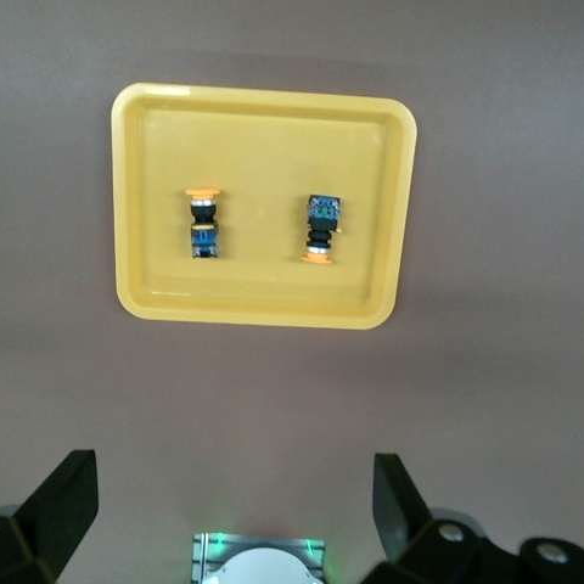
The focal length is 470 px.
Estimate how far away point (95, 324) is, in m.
0.60
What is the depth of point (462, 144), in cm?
54.5
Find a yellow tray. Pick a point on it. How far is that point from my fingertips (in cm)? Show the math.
Where the fingertips would meet: at (240, 465), depth ≈ 16.4 cm
Yellow tray: at (273, 149), depth ≈ 54.4 cm
Ahead = object depth - fingertip depth = 54.4 - 16.4 = 38.0 cm
Right of the fingertips ≈ 1.2 cm
Down from the fingertips ≈ -22.7 cm
Distance = √(ahead² + right² + down²) = √(38.0² + 1.2² + (-22.7)²) = 44.3 cm
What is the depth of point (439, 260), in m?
0.58
